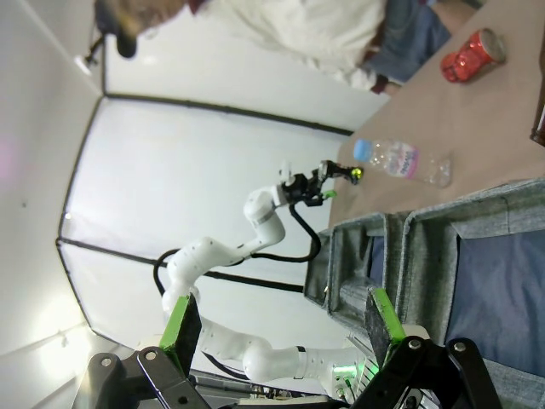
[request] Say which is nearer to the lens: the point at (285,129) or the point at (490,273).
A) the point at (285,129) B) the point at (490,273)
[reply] B
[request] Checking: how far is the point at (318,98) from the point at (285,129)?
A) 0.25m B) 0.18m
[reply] A
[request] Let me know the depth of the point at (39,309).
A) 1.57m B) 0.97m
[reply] A
